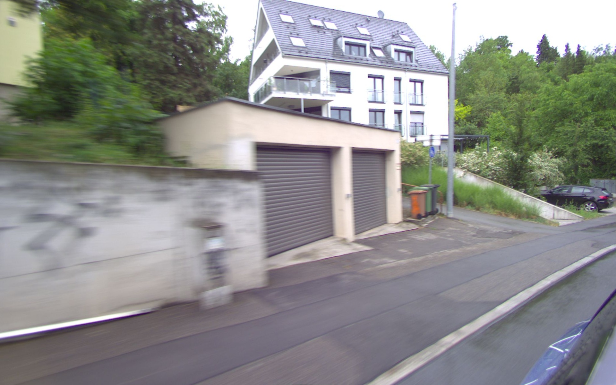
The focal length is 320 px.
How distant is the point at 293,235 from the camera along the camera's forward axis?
21.5 ft

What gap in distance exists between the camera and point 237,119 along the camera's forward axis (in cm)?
504

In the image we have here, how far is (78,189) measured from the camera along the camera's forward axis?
3.09 m

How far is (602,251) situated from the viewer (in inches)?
308

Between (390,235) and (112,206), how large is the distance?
23.4 feet

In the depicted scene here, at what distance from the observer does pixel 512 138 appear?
19121 mm

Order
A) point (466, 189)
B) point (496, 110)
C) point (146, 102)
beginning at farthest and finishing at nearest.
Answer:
point (496, 110) → point (466, 189) → point (146, 102)

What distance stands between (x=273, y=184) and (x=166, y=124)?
2362 millimetres

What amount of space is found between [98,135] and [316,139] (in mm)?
4210

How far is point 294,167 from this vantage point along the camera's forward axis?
21.7 feet

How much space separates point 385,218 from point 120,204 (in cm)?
825

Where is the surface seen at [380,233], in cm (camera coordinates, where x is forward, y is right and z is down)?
(884, 214, 120)

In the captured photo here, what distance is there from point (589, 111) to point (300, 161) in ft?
115

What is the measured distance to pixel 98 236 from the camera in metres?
3.21

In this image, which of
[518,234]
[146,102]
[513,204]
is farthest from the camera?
[513,204]

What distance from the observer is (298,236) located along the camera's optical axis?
673 centimetres

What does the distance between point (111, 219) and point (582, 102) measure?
37338 mm

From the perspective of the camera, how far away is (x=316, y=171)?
729 centimetres

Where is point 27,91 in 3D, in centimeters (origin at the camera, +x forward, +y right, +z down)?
(1026, -892, -301)

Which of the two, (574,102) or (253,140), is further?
(574,102)

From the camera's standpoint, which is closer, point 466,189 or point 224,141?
point 224,141

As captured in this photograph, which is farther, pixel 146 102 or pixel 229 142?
pixel 146 102

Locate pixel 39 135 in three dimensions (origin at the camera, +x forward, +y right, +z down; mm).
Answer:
(5403, -4488, -866)
